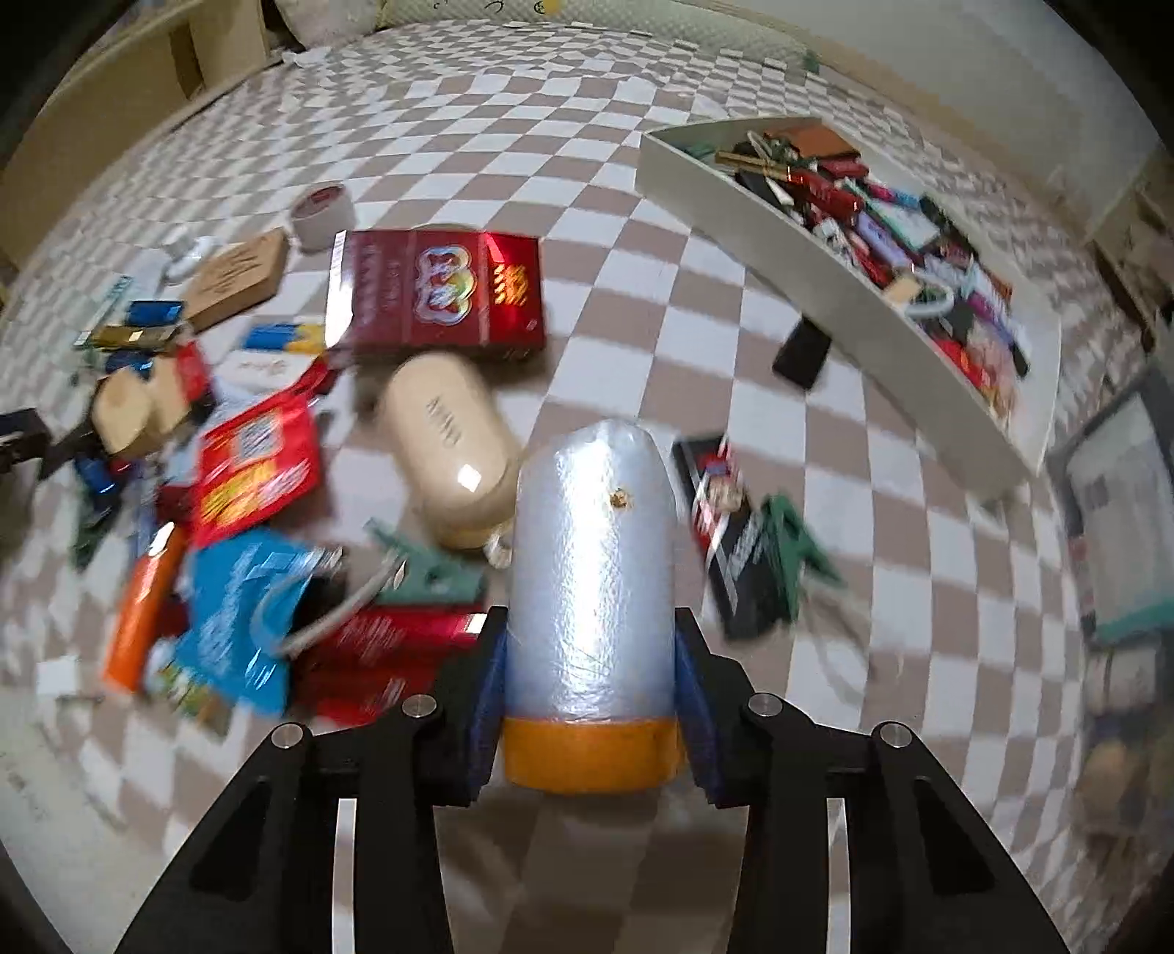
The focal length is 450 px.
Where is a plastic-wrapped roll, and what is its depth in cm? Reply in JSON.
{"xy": [588, 657], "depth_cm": 8.9}
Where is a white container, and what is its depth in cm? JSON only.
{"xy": [878, 346], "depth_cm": 19.7}
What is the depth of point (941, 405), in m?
0.18
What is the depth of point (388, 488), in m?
0.17
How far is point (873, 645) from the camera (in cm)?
15.8
